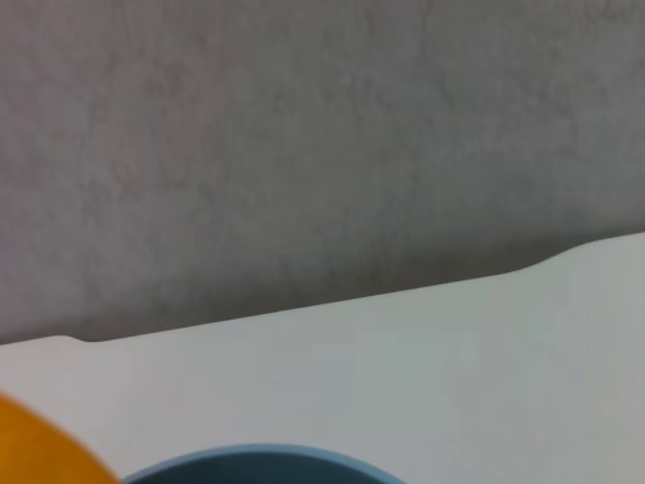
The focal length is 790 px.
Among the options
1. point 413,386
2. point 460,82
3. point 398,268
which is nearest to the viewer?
point 413,386

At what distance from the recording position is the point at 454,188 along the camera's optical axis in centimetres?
50.4

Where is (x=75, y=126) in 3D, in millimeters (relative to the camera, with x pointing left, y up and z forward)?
(171, 80, 558)

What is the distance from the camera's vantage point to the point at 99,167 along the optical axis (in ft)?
1.857

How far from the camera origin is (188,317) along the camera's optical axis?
603mm

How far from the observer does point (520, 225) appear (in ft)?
1.651

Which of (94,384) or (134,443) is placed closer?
(134,443)

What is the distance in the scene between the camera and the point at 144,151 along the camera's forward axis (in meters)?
0.551

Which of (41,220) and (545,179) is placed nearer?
(545,179)

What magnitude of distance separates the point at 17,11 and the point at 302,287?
26.3 cm

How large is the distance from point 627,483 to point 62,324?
461mm

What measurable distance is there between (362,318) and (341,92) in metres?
0.141

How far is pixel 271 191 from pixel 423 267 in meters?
0.114

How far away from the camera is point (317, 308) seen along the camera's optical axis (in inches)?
20.78

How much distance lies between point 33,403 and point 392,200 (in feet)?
0.903

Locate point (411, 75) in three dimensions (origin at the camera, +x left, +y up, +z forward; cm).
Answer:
(-5.3, 9.9, 48.1)

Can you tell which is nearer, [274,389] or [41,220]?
[274,389]

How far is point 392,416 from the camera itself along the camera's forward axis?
0.400m

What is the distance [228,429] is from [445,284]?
6.51 inches

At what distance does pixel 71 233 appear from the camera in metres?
0.596

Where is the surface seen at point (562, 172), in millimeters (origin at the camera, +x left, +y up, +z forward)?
(-144, 41, 483)

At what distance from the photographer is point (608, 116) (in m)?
0.462

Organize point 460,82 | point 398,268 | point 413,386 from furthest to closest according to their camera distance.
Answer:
1. point 398,268
2. point 460,82
3. point 413,386
